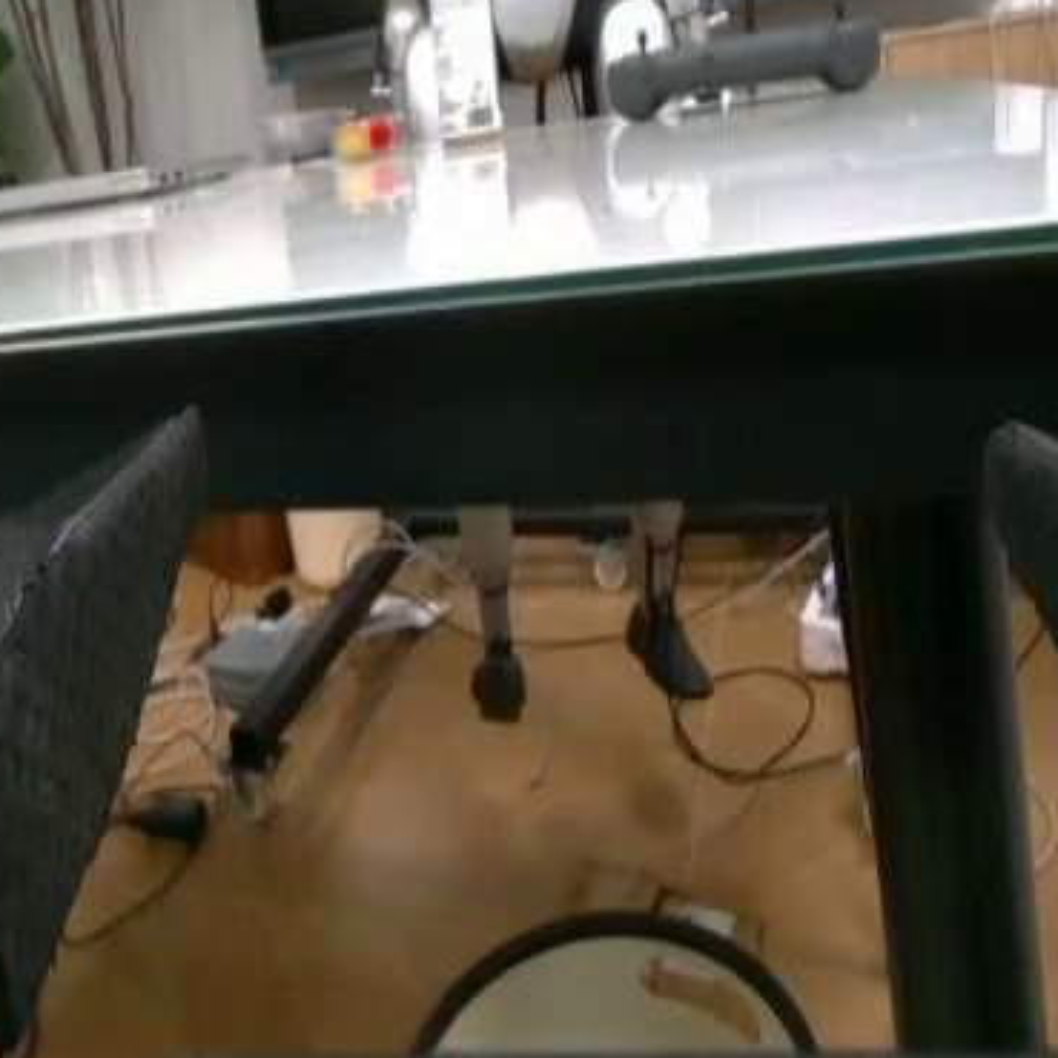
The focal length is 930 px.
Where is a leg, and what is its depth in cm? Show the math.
Location: (918, 560)
Opposite edges: (870, 785), (1021, 769)
Size in the image = √((1021 - 870)² + (785 - 769)²) = 152 px
True size ≈ 4.4 cm
Depth = focal length × true size / size in the image = 930 × 4.4 / 152 = 26.9 cm
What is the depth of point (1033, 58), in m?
1.938
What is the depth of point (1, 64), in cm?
276.0
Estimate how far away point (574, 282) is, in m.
0.215
